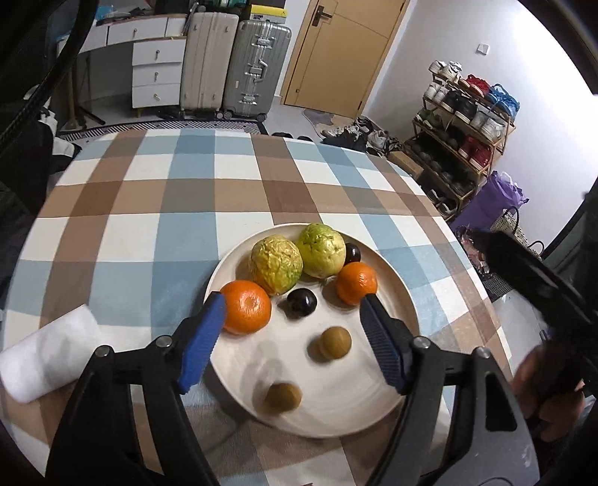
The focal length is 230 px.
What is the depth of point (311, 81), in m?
2.405
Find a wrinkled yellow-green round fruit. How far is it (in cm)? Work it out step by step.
Pixel: (275, 260)
Opposite edges: (255, 244), (295, 283)
Size in pixels = sqrt((295 - 255)^2 + (283 - 244)^2) = 56 px
Actual size: about 5.1 cm
Depth = focal length * actual size / size in pixels = 230 * 5.1 / 56 = 20.9 cm
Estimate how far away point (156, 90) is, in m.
1.374
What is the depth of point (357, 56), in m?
2.169
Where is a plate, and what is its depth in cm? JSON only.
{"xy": [347, 395], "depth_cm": 17.6}
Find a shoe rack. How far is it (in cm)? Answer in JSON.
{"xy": [439, 78], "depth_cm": 133.7}
